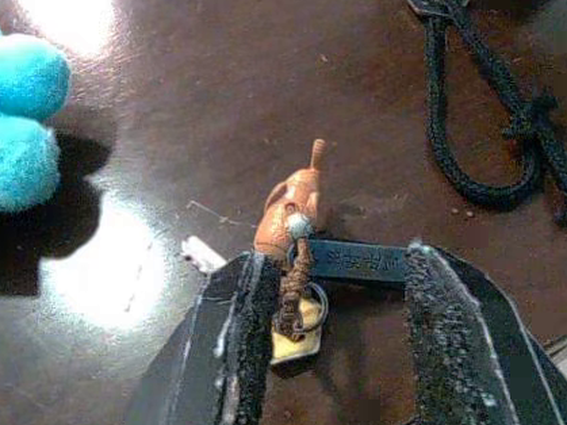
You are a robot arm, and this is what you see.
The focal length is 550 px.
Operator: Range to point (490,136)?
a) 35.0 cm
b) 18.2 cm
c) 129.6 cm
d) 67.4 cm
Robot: b
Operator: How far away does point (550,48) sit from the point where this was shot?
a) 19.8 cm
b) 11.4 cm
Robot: a
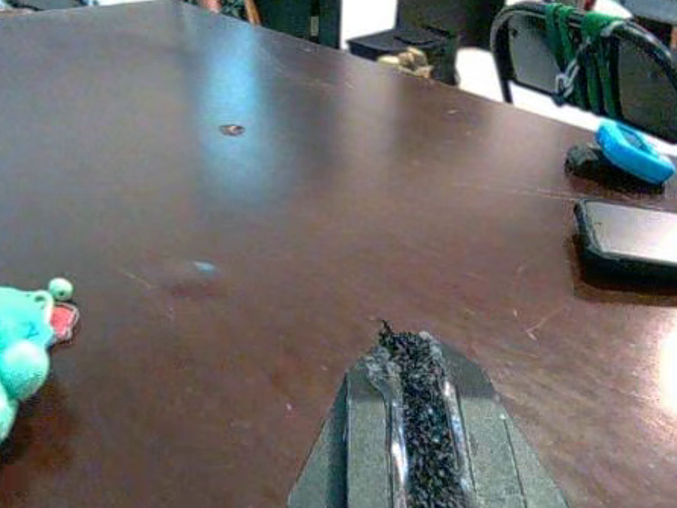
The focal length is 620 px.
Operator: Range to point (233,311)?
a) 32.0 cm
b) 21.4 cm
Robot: a
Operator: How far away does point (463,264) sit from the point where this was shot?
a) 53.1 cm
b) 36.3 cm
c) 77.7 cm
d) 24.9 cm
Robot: b
